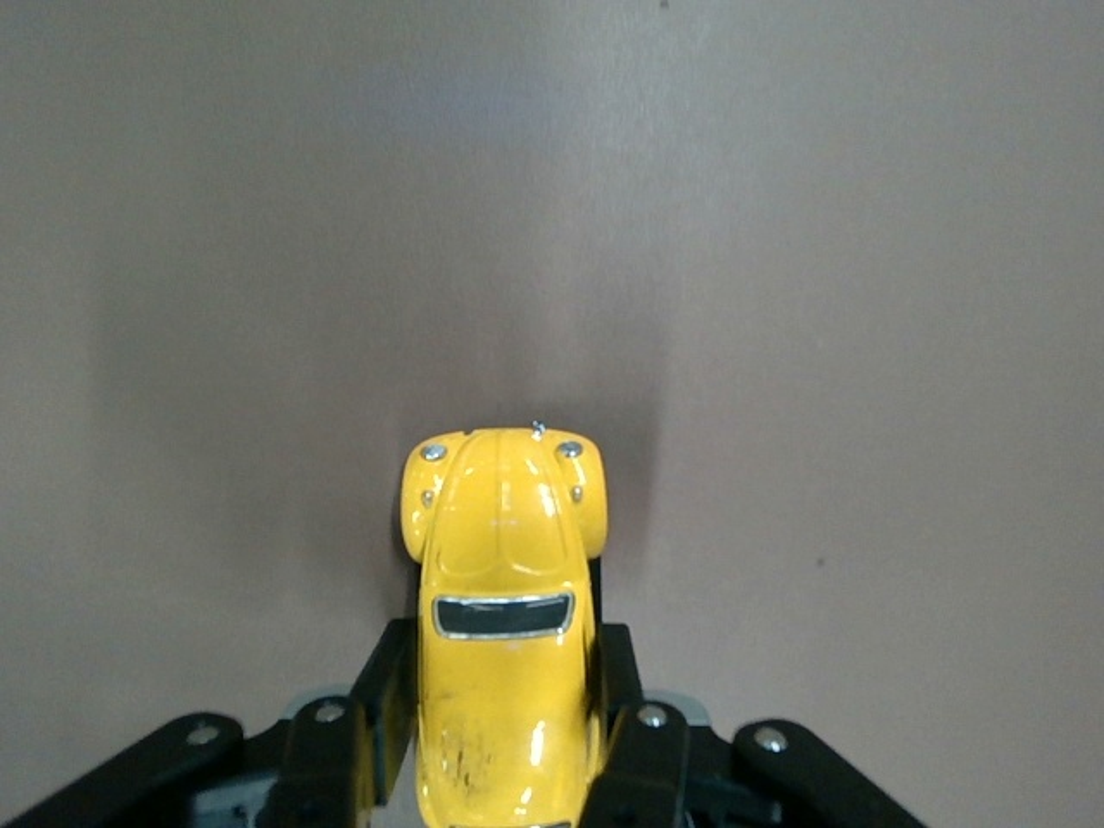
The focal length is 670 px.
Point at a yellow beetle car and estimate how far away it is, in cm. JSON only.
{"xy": [504, 504], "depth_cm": 13.8}
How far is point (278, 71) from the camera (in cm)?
15.4
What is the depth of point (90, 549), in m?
0.155
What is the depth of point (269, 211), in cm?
15.5
